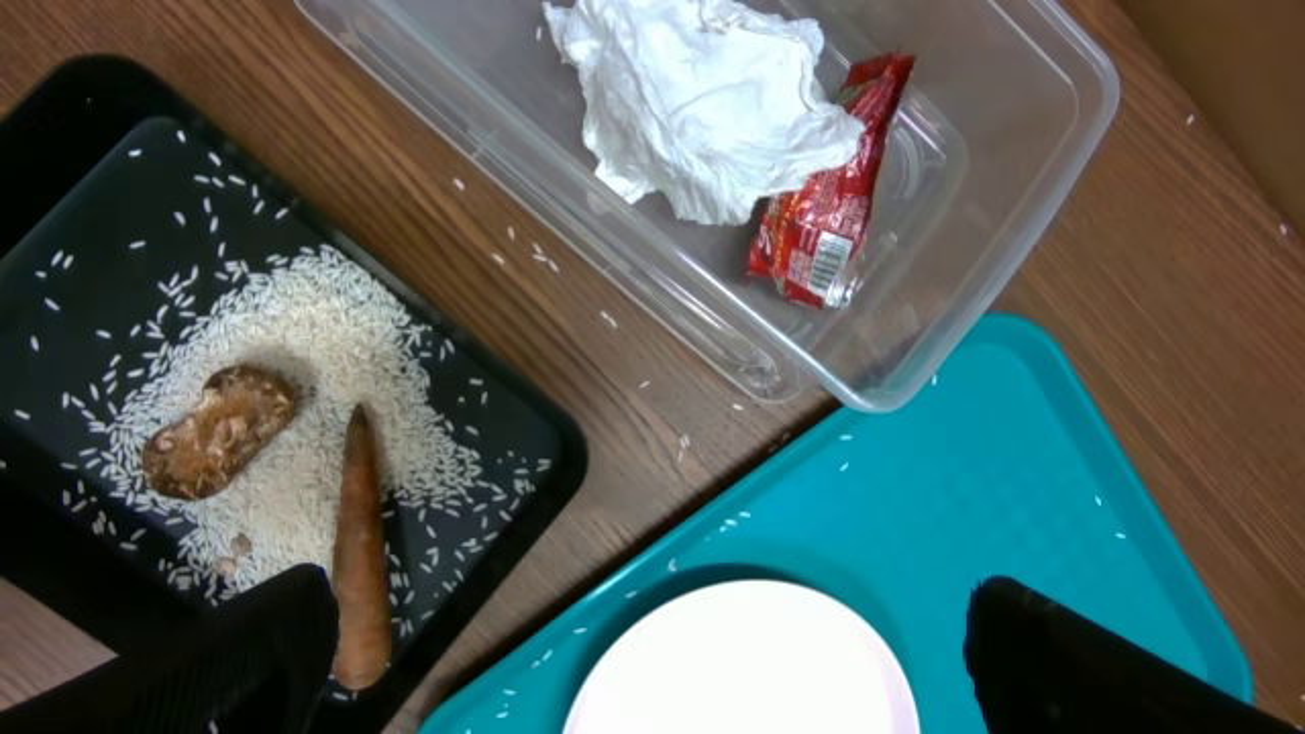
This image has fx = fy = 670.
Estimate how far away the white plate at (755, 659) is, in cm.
35.1
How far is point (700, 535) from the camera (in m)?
0.341
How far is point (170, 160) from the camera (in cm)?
29.8
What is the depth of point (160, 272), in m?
0.297
